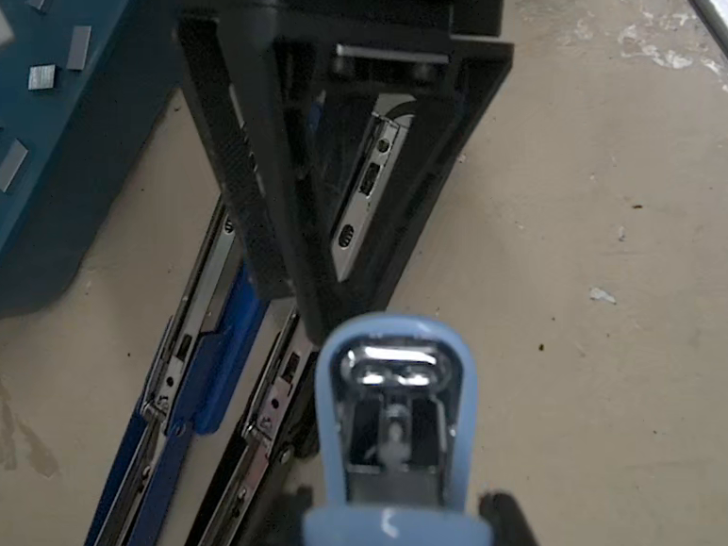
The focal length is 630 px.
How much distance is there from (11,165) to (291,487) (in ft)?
0.75

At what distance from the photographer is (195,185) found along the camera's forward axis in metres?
0.32

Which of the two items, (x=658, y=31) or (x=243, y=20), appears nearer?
(x=243, y=20)

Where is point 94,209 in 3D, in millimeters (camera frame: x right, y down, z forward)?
(-136, -32, 326)

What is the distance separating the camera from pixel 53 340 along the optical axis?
0.36 meters

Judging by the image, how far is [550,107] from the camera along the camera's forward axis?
25.5cm

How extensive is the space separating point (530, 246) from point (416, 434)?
169 mm

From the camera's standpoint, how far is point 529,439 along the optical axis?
0.26 m

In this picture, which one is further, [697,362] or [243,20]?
[697,362]

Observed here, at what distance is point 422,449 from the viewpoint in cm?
10.2

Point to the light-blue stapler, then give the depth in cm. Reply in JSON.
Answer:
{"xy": [392, 404], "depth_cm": 10.4}

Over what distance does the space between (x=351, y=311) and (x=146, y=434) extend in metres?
0.17

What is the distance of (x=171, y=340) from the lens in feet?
0.97

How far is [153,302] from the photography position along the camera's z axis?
13.06 inches

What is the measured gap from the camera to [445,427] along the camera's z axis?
10.2 centimetres

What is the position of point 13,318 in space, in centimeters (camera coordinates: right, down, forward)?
(-17.8, 1.9, 33.9)

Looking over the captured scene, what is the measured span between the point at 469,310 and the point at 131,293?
17.7 cm

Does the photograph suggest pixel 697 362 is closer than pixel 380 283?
No
